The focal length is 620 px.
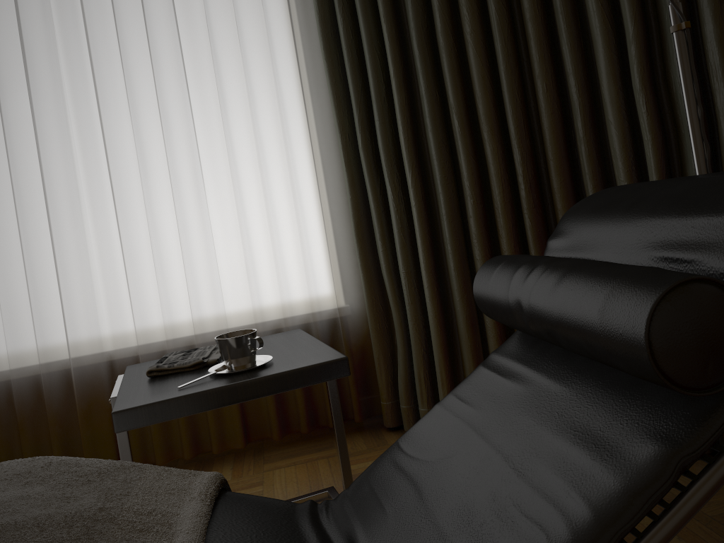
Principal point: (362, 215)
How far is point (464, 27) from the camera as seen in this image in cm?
202

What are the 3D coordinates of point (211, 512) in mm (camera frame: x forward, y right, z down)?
(955, -231, 455)

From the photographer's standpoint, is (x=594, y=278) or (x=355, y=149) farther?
(x=355, y=149)

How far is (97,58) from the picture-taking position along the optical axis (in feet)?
7.57

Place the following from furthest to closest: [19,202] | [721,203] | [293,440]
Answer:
[293,440] > [19,202] > [721,203]

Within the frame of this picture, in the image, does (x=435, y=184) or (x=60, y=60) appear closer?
(x=435, y=184)

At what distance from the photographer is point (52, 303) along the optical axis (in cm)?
229

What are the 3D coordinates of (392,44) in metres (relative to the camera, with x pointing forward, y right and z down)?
(2.14, 0.10, -0.58)

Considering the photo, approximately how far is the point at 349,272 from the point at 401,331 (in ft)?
1.06

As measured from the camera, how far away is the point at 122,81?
7.68ft

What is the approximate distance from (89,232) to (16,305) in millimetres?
357

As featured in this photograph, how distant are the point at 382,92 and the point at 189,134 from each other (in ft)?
2.44

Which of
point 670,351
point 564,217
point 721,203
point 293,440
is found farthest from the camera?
point 293,440

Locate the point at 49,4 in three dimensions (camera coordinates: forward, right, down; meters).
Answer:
(2.29, -1.15, -0.77)

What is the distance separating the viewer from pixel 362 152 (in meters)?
2.27

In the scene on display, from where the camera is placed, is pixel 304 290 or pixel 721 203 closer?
pixel 721 203

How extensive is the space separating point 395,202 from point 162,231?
2.90 feet

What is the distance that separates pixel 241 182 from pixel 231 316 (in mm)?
513

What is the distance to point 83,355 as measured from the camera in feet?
7.44

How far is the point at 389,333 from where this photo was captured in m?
2.37

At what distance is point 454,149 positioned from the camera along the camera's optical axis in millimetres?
2133

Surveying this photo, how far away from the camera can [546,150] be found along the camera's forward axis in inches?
76.6

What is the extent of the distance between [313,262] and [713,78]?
146 centimetres
